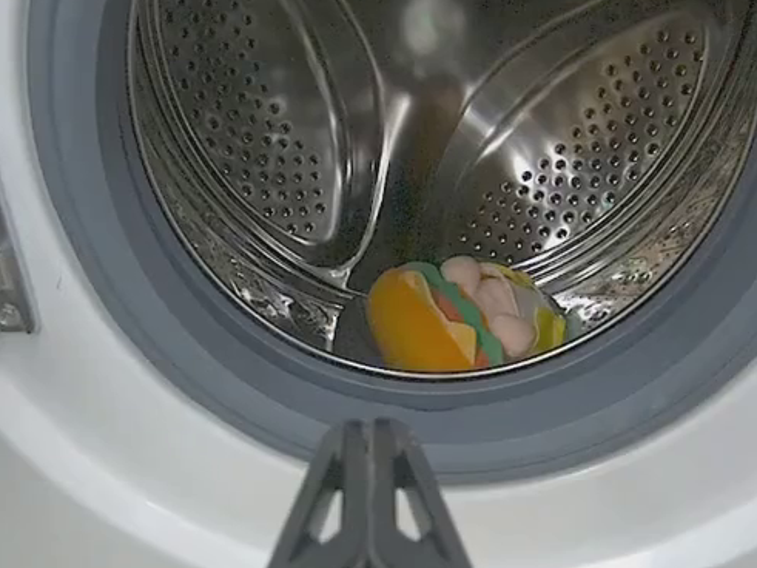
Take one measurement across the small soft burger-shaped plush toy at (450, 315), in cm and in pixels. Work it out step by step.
Real size: about 14.7 cm
Endpoints: (370, 327), (550, 301)
Size in pixels = sqrt((550 - 370)^2 + (327 - 301)^2) = 182 px
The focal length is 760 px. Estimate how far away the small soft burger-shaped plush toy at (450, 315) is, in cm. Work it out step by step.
Depth = focal length * real size / size in pixels = 760 * 14.7 / 182 = 61.4 cm
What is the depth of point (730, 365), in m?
0.347
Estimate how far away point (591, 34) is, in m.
0.627
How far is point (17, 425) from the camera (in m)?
0.378
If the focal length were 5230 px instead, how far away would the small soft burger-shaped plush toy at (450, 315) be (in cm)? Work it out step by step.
Depth = focal length * real size / size in pixels = 5230 * 14.7 / 182 = 422.4 cm
